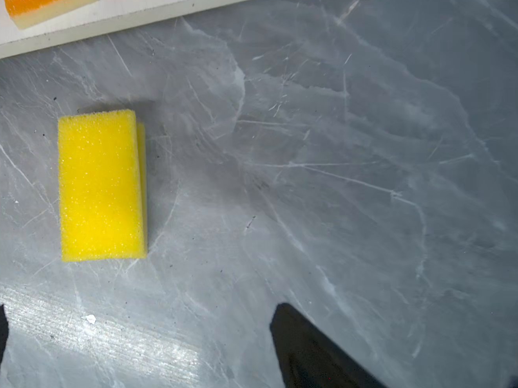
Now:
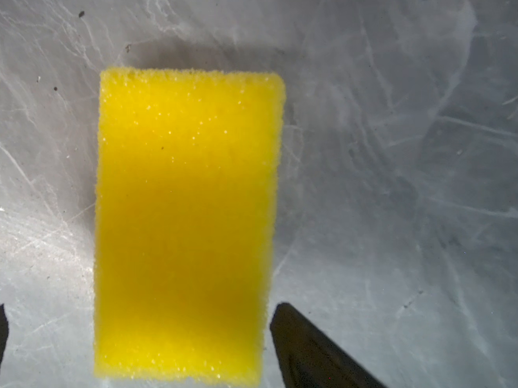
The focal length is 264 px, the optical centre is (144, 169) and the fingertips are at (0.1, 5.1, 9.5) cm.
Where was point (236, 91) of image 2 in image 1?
[113, 118]
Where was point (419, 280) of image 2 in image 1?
[251, 210]
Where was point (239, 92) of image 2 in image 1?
[114, 118]
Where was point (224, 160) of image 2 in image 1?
[114, 149]
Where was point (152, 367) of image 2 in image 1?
[90, 253]
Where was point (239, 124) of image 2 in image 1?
[116, 132]
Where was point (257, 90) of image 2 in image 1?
[121, 116]
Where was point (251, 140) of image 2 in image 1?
[122, 137]
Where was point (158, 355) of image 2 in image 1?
[92, 245]
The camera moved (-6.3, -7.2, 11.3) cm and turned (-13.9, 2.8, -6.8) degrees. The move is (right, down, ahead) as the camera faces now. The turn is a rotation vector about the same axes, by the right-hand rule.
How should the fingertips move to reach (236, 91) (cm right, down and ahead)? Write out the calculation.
Same point in image 1: (113, 118)
Lens distortion: small
Corrected for the turn = (113, 118) rotated by (13.9, -2.8, 6.8) degrees = (108, 42)
Disparity in x = 108 − 236 = -128 px
Pixels from centre = 108 − 144 = -36 px
Depth = (focal length × move right − pixels from centre × move ahead) ÷ disparity = (264 × (-6.3) − (-36) × 11.3) ÷ (-128) = (-1663.2 − (-406.8)) ÷ (-128) = -1256.4 ÷ (-128) = 9.8 cm
Right of the camera ≈ 3.4 cm
Down from the camera ≈ -2.7 cm
From the fingertips = (right, down, depth) − fingertips = (3.4, -2.7, 9.8) − (0.1, 5.1, 9.5) = (3.3, -7.8, 0.3) cm
Between the fingers? no
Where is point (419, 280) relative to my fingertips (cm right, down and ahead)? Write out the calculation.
Same point in image 1: (251, 210)
Lens distortion: small
Corrected for the turn = (251, 210) rotated by (13.9, -2.8, 6.8) degrees = (233, 157)
Disparity in x = 233 − 419 = -186 px
Pixels from centre = 233 − 144 = 89 px
Depth = (focal length × move right − pixels from centre × move ahead) ÷ disparity = (264 × (-6.3) − 89 × 11.3) ÷ (-186) = (-1663.2 − 1005.7) ÷ (-186) = -2668.9 ÷ (-186) = 14.3 cm
Right of the camera ≈ 15.0 cm
Down from the camera ≈ 5.7 cm
From the fingertips = (right, down, depth) − fingertips = (15.0, 5.7, 14.3) − (0.1, 5.1, 9.5) = (14.9, 0.6, 4.8) cm
Between the fingers? no
